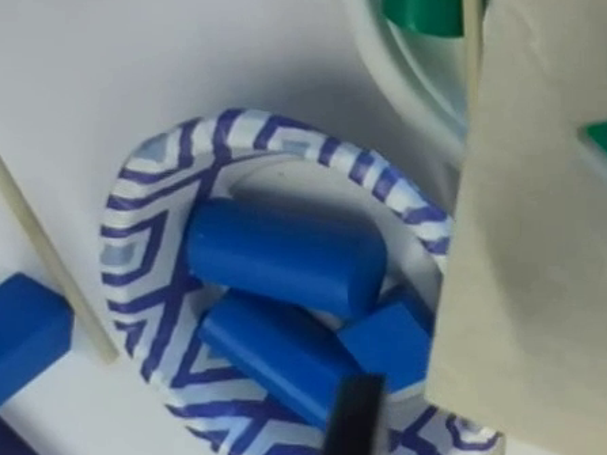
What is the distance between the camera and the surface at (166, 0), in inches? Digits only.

13.3

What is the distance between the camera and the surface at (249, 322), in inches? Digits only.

14.0

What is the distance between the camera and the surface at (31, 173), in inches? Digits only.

16.1

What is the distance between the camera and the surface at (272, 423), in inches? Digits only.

14.8

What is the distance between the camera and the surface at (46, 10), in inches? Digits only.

14.4

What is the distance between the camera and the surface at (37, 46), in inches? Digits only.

14.8

